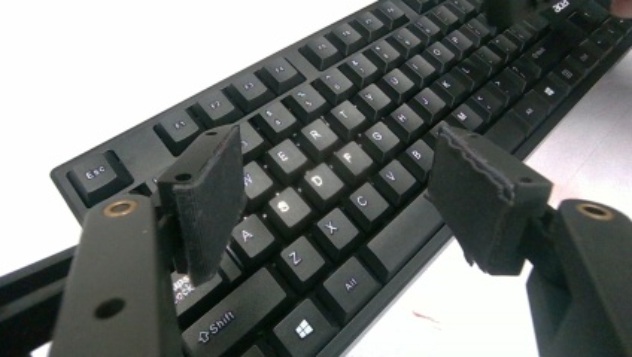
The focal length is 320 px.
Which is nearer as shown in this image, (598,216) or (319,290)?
(598,216)

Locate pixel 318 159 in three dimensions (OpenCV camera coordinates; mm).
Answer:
(2, -8, 146)

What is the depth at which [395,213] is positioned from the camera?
14.3cm

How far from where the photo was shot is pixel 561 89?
0.187 metres

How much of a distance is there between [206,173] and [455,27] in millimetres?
191

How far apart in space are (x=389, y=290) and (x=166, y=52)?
0.572 feet

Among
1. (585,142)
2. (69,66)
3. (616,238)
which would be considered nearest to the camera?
(616,238)

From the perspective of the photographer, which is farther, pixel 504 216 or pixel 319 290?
pixel 319 290

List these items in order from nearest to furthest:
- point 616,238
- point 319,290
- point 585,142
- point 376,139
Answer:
point 616,238 < point 319,290 < point 376,139 < point 585,142

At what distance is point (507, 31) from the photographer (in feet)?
0.662

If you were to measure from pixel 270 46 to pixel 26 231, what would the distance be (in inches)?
6.05

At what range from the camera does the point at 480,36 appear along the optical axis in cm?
19.5

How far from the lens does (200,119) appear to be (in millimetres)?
148

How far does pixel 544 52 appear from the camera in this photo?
0.199 m

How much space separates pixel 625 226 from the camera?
0.199 ft

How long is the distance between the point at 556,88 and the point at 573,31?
0.066 m

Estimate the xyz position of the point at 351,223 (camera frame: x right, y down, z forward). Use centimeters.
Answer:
(1.5, 1.9, 13.3)

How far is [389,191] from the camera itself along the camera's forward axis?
14.3 cm

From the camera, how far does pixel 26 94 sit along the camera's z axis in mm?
162

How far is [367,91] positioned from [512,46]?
0.106 metres

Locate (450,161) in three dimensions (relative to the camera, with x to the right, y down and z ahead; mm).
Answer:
(34, -4, 79)

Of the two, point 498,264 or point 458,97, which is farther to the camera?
point 458,97

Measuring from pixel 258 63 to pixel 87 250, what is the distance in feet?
0.429
